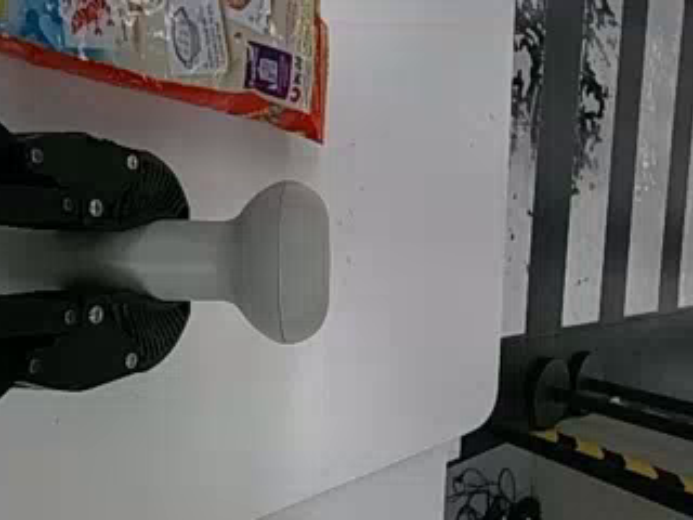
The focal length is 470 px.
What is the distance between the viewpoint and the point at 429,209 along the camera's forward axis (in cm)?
42.3

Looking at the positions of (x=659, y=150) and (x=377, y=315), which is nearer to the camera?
(x=377, y=315)

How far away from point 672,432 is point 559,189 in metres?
1.051

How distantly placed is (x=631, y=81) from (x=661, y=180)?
75.5cm

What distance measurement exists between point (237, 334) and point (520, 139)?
1.830 m

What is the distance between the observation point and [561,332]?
223.1 cm

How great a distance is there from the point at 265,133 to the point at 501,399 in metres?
1.878

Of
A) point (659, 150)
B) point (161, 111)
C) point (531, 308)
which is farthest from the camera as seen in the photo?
point (659, 150)

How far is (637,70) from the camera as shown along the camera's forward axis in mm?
2577

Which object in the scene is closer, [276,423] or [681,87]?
[276,423]

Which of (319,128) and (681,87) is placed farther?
(681,87)

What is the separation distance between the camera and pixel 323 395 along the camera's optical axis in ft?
1.182

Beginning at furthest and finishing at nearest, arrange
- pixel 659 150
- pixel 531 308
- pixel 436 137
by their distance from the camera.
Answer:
pixel 659 150 → pixel 531 308 → pixel 436 137

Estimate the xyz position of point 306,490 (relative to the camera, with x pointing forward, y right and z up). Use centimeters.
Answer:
(35.5, -3.1, -17.5)

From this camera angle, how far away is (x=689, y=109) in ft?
10.437

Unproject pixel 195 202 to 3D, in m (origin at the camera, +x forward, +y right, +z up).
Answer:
(0.287, -0.093, 0.035)

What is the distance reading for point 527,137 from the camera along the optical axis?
6.281 ft

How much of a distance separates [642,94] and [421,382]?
114.78 inches

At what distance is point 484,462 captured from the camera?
1879 mm

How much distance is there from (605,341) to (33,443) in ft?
9.230

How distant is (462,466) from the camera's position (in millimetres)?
1785

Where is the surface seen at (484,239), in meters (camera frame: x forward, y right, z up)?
(0.480, 0.139, 0.021)

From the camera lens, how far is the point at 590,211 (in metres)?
2.326
